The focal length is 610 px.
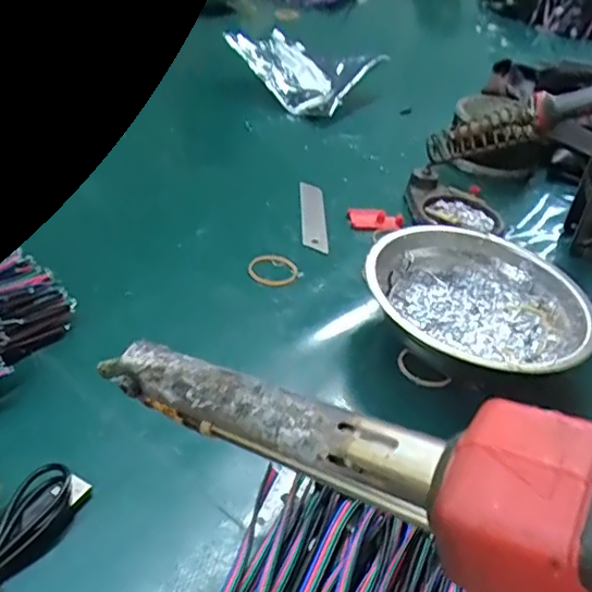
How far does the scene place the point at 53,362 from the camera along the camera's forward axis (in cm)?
32.3

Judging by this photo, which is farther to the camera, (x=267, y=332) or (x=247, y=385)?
(x=267, y=332)

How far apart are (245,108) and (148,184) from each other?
0.194 metres

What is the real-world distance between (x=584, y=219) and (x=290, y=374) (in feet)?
0.851

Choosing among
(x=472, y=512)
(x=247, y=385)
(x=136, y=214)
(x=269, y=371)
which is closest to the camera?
(x=472, y=512)

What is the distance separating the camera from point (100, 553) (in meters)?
0.243

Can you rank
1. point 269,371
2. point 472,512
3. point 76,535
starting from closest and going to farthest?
point 472,512 → point 76,535 → point 269,371

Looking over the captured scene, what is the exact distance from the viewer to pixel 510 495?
0.093 metres

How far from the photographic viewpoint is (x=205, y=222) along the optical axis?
0.472 m

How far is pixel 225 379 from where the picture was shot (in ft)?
0.453

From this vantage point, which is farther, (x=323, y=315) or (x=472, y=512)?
(x=323, y=315)

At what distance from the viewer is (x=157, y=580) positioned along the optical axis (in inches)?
9.29

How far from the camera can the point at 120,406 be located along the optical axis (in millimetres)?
301

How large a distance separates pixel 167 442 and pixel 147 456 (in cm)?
1.2

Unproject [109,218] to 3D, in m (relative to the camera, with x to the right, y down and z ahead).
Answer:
(-0.140, -0.058, 0.461)

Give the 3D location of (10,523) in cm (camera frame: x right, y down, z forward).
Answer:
(-11.2, 9.0, 24.1)

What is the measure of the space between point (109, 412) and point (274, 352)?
10.1 cm

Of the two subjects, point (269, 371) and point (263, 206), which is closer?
point (269, 371)

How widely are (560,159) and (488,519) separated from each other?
1.865 ft

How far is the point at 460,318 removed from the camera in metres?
0.366

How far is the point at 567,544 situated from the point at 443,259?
326 millimetres

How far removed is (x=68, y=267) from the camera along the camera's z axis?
0.396 m

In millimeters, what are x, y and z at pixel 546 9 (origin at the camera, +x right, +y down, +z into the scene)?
(504, -576, 1233)
